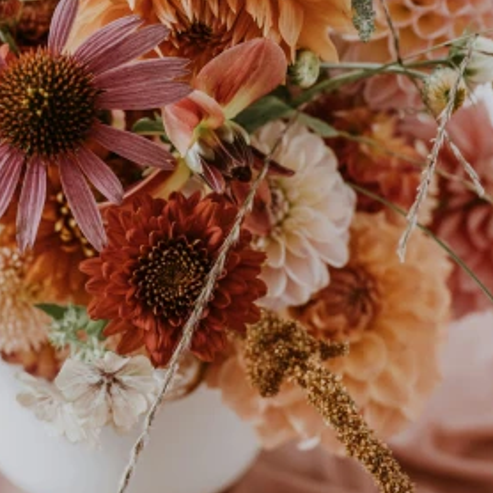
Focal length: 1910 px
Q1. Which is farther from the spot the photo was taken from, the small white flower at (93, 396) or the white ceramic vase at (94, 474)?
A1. The white ceramic vase

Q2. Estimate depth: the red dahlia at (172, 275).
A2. 78 cm

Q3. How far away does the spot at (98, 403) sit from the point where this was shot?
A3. 82 cm

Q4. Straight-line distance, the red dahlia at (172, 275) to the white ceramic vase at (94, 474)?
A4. 30 cm

